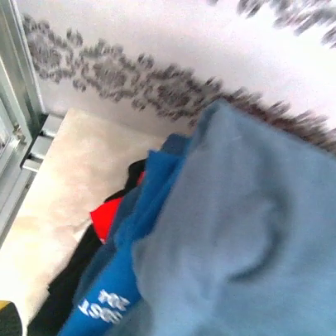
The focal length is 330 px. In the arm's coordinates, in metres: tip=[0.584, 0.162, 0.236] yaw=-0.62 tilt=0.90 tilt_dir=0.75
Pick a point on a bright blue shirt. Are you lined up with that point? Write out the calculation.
Bright blue shirt: at (114, 294)
Spot straight below the gripper: (139, 331)
Error right in the image ≈ -0.015 m
Error up in the image ≈ 0.021 m
Image right, in the arm's axes = (cos(yaw), sin(yaw)) = (cos(-0.62), sin(-0.62)) = (0.814, -0.581)
Image up, in the arm's axes = (-sin(yaw), cos(yaw)) = (0.581, 0.814)
Move = error right · image right + error up · image up = -0.015 · (0.814, -0.581) + 0.021 · (0.581, 0.814) = (0.000, 0.026) m
Target = tip + move = (0.584, 0.162) + (0.000, 0.026) = (0.584, 0.188) m
Distance to move = √(0.000² + 0.026²) = 0.026 m
Lined up (within 0.02 m)? 0.026 ≥ 0.02, so no
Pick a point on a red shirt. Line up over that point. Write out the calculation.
Red shirt: at (105, 222)
Spot straight below the gripper: (139, 331)
Error right in the image ≈ -0.024 m
Error up in the image ≈ 0.077 m
Image right, in the arm's axes = (cos(yaw), sin(yaw)) = (cos(-0.62), sin(-0.62)) = (0.814, -0.581)
Image up, in the arm's axes = (-sin(yaw), cos(yaw)) = (0.581, 0.814)
Move = error right · image right + error up · image up = -0.024 · (0.814, -0.581) + 0.077 · (0.581, 0.814) = (0.025, 0.077) m
Target = tip + move = (0.584, 0.162) + (0.025, 0.077) = (0.609, 0.239) m
Distance to move = √(0.025² + 0.077²) = 0.081 m
Lined up to begin with (within 0.02 m)? 0.081 ≥ 0.02, so no
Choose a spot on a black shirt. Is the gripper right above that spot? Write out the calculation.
Black shirt: at (64, 298)
Spot straight below the gripper: (139, 331)
Error right in the image ≈ -0.051 m
Error up in the image ≈ 0.028 m
Image right, in the arm's axes = (cos(yaw), sin(yaw)) = (cos(-0.62), sin(-0.62)) = (0.814, -0.581)
Image up, in the arm's axes = (-sin(yaw), cos(yaw)) = (0.581, 0.814)
Move = error right · image right + error up · image up = -0.051 · (0.814, -0.581) + 0.028 · (0.581, 0.814) = (-0.025, 0.052) m
Target = tip + move = (0.584, 0.162) + (-0.025, 0.052) = (0.559, 0.214) m
Distance to move = √((-0.025)² + 0.052²) = 0.058 m
Lined up (within 0.02 m)? 0.058 ≥ 0.02, so no
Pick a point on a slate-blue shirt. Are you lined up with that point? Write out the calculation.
Slate-blue shirt: at (266, 273)
Spot straight below the gripper: (139, 331)
Error right in the image ≈ 0.065 m
Error up in the image ≈ 0.030 m
Image right, in the arm's axes = (cos(yaw), sin(yaw)) = (cos(-0.62), sin(-0.62)) = (0.814, -0.581)
Image up, in the arm's axes = (-sin(yaw), cos(yaw)) = (0.581, 0.814)
Move = error right · image right + error up · image up = 0.065 · (0.814, -0.581) + 0.030 · (0.581, 0.814) = (0.070, -0.013) m
Target = tip + move = (0.584, 0.162) + (0.070, -0.013) = (0.654, 0.149) m
Distance to move = √(0.070² + (-0.013)²) = 0.071 m
Lined up (within 0.02 m)? 0.071 ≥ 0.02, so no
